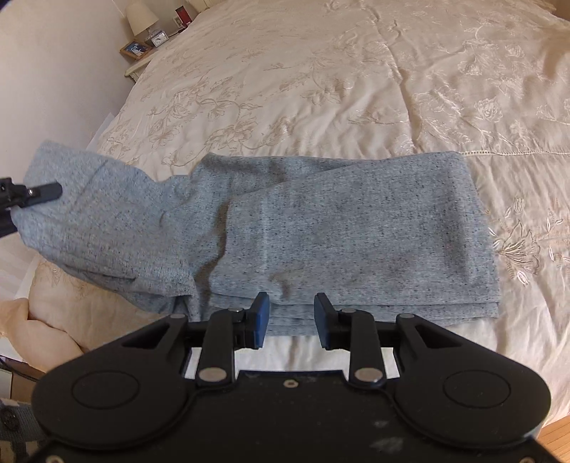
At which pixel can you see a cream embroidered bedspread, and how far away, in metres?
(356, 71), 0.388 metres

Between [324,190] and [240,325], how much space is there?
228 millimetres

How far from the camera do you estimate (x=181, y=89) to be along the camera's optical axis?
1.872ft

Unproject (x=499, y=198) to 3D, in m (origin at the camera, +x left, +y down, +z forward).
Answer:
(-0.238, -0.047, 0.235)

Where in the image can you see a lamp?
(143, 17)

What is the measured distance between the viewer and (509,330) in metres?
0.182

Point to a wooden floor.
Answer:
(555, 438)

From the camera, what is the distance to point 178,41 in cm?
86.6

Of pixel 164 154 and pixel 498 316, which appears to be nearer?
pixel 498 316

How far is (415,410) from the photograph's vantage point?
0.043 m

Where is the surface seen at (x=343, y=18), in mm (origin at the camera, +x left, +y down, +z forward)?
(-135, -592, 518)

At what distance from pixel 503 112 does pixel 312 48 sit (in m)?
0.403

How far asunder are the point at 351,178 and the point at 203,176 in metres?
0.209

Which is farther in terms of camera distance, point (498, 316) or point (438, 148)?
point (438, 148)

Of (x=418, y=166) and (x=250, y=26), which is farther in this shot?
(x=250, y=26)

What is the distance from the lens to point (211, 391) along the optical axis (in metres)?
0.051

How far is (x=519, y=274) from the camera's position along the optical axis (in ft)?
0.649

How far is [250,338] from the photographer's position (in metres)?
0.094

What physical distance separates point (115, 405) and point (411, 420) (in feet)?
0.205

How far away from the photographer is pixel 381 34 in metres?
0.432
